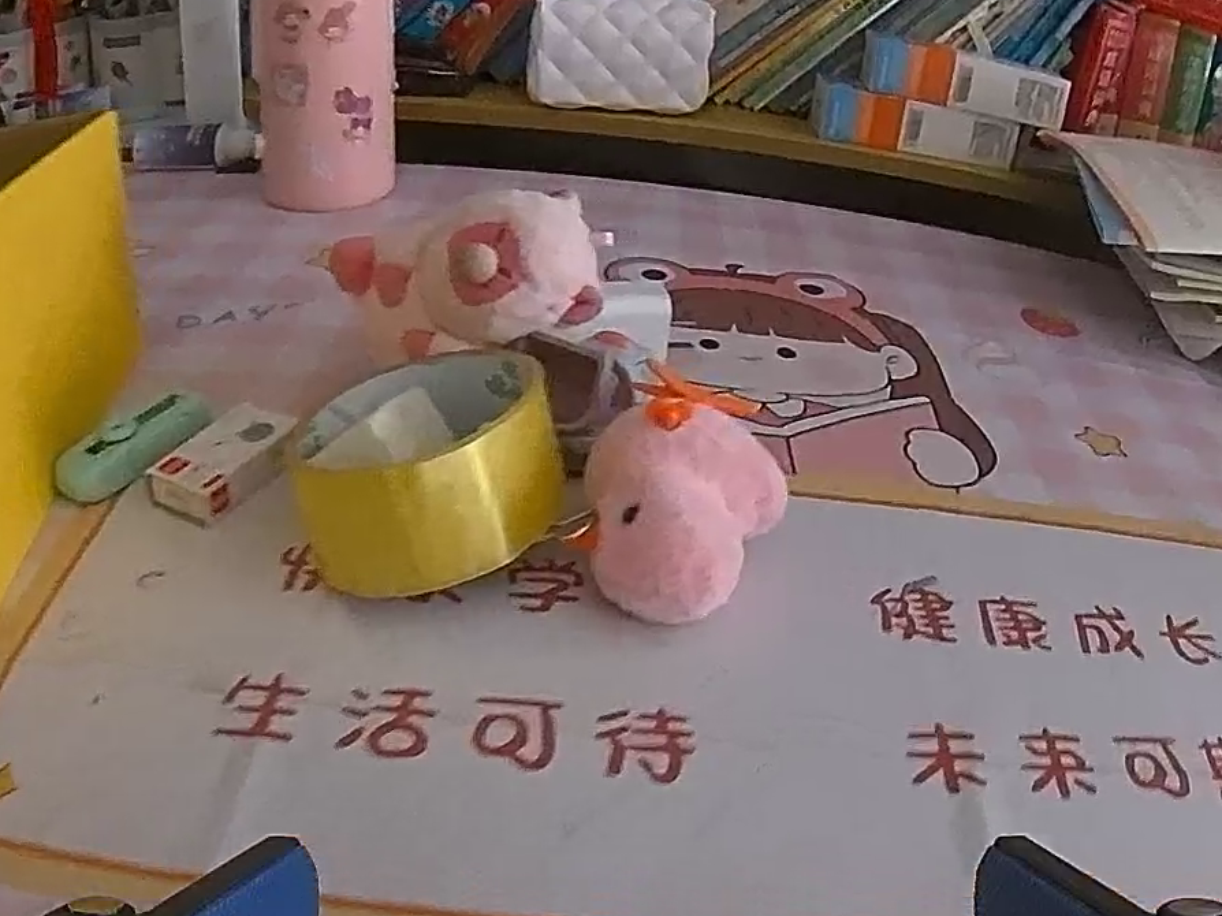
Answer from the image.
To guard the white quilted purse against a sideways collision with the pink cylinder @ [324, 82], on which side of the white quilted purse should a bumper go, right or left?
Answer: left
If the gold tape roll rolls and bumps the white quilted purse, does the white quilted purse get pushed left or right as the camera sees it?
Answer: right
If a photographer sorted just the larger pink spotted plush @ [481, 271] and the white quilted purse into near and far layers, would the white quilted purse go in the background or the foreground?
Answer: the background
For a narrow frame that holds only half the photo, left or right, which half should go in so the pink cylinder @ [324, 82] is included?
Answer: left
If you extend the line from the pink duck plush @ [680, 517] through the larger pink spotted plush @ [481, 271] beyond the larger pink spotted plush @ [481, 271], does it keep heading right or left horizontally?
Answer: left
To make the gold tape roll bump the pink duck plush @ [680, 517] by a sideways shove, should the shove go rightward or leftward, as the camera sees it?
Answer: rightward
